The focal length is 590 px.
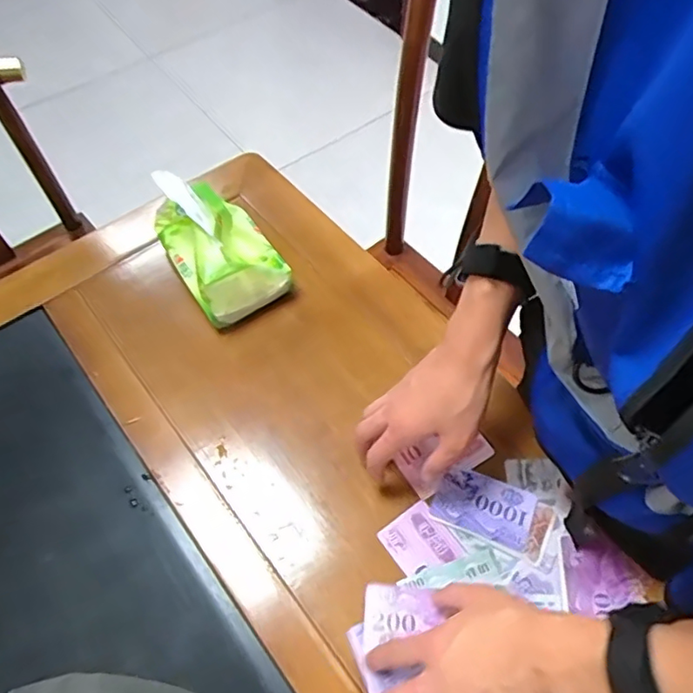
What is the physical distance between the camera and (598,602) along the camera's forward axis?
48.1cm

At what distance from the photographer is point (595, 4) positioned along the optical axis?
241 millimetres

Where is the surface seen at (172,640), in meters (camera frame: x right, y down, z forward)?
(-0.144, 0.244, 0.488)

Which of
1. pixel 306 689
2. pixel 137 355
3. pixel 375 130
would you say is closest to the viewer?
pixel 306 689

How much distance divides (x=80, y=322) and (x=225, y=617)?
0.347 m

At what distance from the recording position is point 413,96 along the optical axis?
2.624ft

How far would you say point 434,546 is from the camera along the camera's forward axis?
51.3cm

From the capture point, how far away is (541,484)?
538 mm

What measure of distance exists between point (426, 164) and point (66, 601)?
2.434 feet

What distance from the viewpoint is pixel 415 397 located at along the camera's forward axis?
475 millimetres

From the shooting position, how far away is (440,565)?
504 millimetres

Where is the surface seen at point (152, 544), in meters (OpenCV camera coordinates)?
(-0.174, 0.178, 0.528)

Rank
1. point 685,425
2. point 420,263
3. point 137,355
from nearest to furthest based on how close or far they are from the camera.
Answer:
point 685,425
point 137,355
point 420,263

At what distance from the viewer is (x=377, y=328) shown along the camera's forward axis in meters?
0.625

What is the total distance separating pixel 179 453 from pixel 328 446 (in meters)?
0.142

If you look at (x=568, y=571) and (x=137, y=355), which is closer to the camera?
(x=568, y=571)

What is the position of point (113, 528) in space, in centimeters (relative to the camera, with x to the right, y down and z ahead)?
(-21.2, 16.5, 53.5)

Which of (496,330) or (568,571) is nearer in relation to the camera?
(496,330)

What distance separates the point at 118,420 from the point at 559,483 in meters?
0.427

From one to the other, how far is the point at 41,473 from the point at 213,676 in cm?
24.4

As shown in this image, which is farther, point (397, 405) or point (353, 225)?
point (353, 225)

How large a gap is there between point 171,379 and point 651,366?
1.597 feet

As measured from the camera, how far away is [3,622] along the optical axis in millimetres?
499
